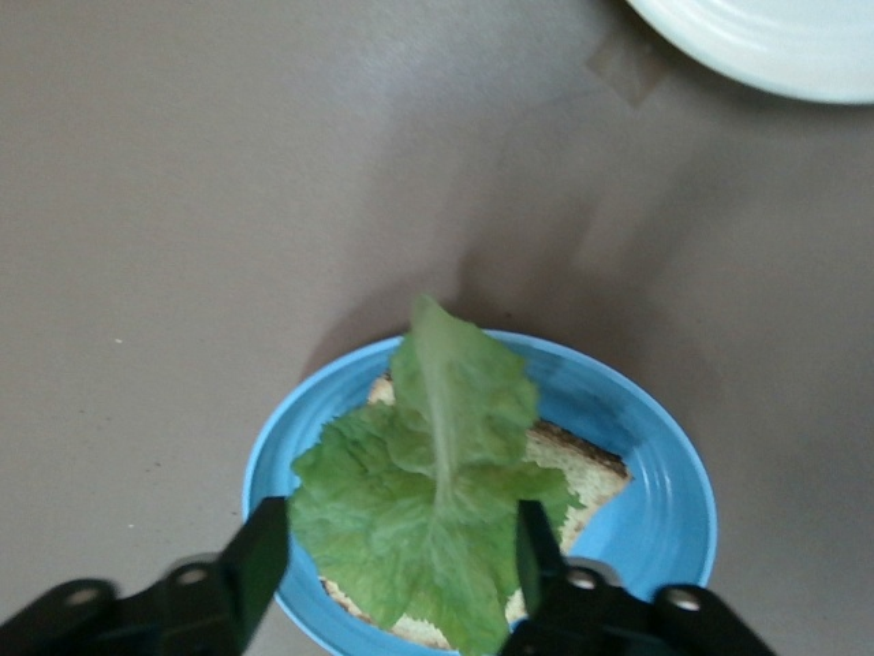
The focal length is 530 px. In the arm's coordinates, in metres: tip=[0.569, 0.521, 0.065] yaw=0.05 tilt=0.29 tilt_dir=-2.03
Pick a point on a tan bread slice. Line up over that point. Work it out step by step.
Tan bread slice: at (579, 472)
Where the gripper would land: (407, 515)
Offset right in the picture ≈ 0.061 m
Offset up in the picture ≈ -0.020 m (measured parallel to the ground, though from here the point appears above the landing spot)
Picture right, in the arm's axes = (cos(yaw), sin(yaw)) = (cos(0.05), sin(0.05)) = (0.999, 0.050)
Picture up, in the arm's axes = (-sin(yaw), cos(yaw)) = (-0.050, 0.999)
Move = offset right × picture right + offset up × picture up = 0.061 × (0.999, 0.050) + (-0.020) × (-0.050, 0.999) = (0.062, -0.017) m
Target = tip + move = (0.569, 0.521) + (0.062, -0.017) = (0.631, 0.504) m
Distance to move = √(0.062² + (-0.017)²) = 0.064 m
Lined up to begin with (within 0.02 m)? 0.064 ≥ 0.02, so no
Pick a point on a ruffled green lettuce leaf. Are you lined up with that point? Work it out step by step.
Ruffled green lettuce leaf: at (437, 507)
Where the gripper would land: (407, 515)
Offset right in the picture ≈ 0.009 m
Offset up in the picture ≈ 0.005 m
Picture right, in the arm's axes = (cos(yaw), sin(yaw)) = (cos(0.05), sin(0.05)) = (0.999, 0.050)
Picture up, in the arm's axes = (-sin(yaw), cos(yaw)) = (-0.050, 0.999)
Move = offset right × picture right + offset up × picture up = 0.009 × (0.999, 0.050) + 0.005 × (-0.050, 0.999) = (0.009, 0.005) m
Target = tip + move = (0.569, 0.521) + (0.009, 0.005) = (0.578, 0.526) m
Distance to move = √(0.009² + 0.005²) = 0.010 m
Lined up (within 0.02 m)? 0.010 < 0.02, so yes
